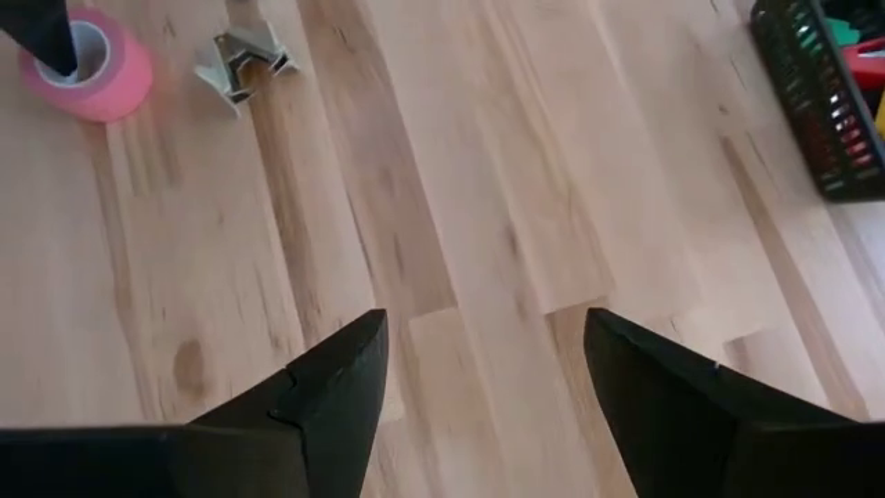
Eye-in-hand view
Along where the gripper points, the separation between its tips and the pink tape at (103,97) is 17.4 cm.
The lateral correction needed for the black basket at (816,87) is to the right.
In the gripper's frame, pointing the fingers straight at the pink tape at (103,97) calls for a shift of 21.0 cm left and 4.9 cm up.
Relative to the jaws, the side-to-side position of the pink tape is 21.0 cm left.
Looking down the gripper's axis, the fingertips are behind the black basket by 15.9 cm.
